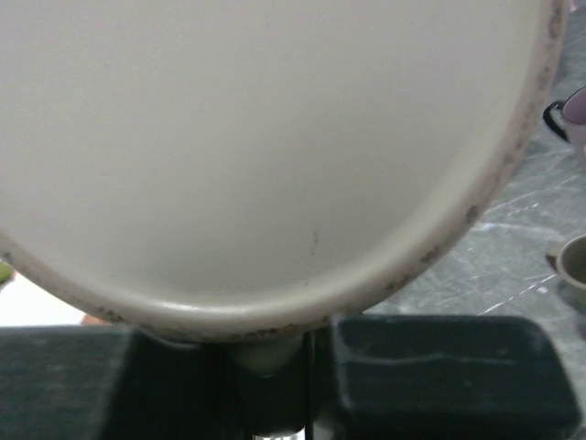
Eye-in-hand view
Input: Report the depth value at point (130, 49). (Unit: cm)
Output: 6.8 cm, roughly.
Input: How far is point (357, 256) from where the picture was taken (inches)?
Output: Roughly 2.5 in from the viewpoint.
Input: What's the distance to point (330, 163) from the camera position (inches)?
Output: 2.6 in or so.
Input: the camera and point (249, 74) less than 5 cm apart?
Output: No.
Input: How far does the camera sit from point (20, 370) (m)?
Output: 0.035 m.
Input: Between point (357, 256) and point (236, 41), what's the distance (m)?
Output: 0.046 m or so.
